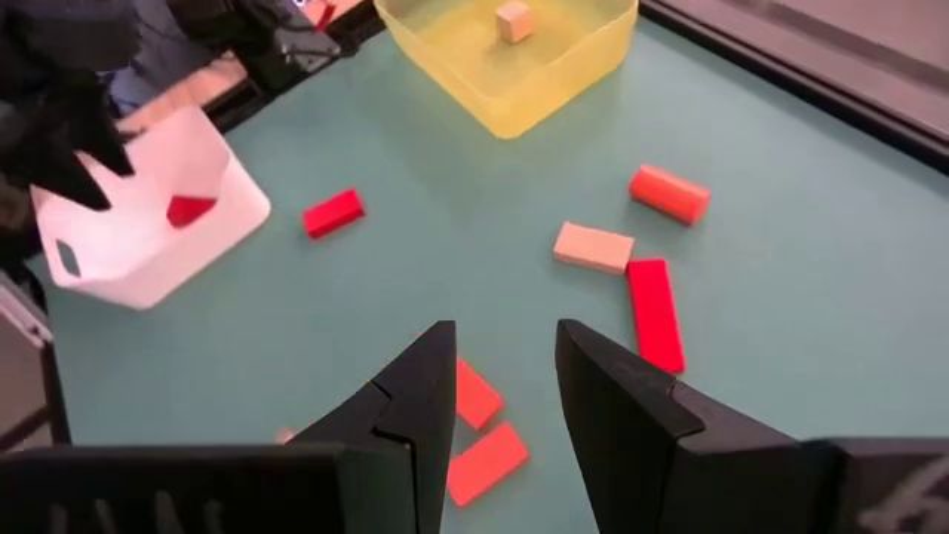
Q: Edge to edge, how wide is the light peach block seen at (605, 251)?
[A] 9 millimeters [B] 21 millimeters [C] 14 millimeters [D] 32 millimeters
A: D
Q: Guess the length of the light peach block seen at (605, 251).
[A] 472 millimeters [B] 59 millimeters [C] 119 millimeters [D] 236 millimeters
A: B
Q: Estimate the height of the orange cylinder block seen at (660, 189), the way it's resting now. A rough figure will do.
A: 26 millimeters.
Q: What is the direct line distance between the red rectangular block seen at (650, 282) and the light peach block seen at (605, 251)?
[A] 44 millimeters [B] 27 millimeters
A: A
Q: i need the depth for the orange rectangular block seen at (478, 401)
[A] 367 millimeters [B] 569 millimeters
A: A
